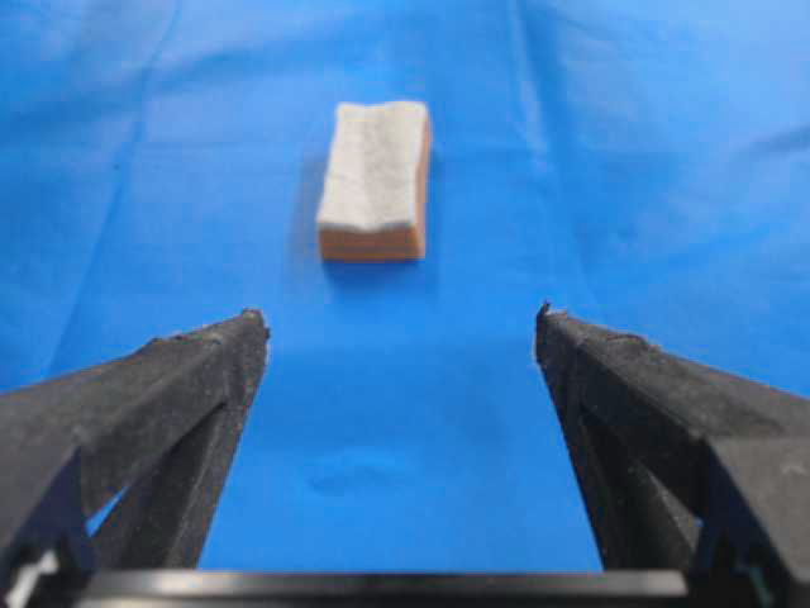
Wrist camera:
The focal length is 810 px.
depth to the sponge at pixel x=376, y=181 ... 18 inches
